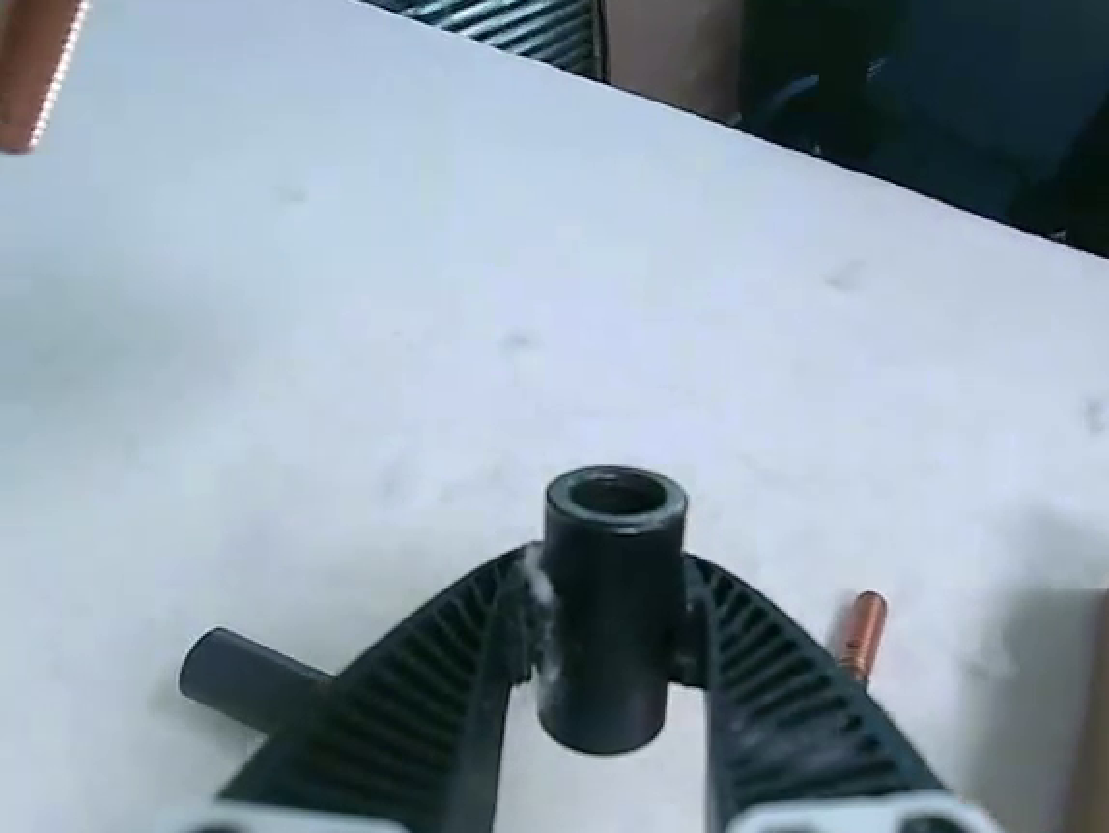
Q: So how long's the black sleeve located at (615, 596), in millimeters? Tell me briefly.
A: Tip to tip, the black sleeve located at (615, 596) measures about 40 millimeters.
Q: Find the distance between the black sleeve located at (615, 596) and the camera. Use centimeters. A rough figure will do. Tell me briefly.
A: From the lens, the black sleeve located at (615, 596) is about 11 centimeters away.
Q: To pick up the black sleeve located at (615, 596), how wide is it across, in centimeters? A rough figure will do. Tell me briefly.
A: The black sleeve located at (615, 596) is approximately 2 centimeters in width.
